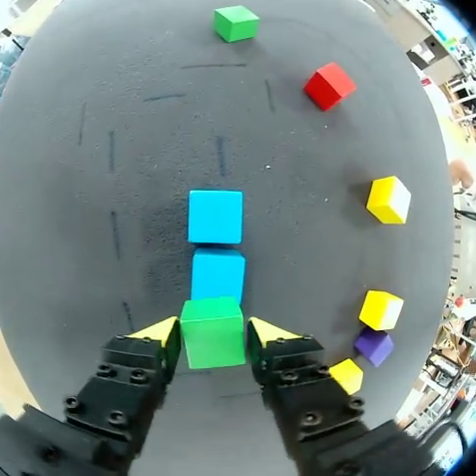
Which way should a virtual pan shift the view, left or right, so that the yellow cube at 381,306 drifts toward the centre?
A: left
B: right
B
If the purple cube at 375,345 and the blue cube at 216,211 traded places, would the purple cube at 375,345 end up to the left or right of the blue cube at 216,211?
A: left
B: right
A
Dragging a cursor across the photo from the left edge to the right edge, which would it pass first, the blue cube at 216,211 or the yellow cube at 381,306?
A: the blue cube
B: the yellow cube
A
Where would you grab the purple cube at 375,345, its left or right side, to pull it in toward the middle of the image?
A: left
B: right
A
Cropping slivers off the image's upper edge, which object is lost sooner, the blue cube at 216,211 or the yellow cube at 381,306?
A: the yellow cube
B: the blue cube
B
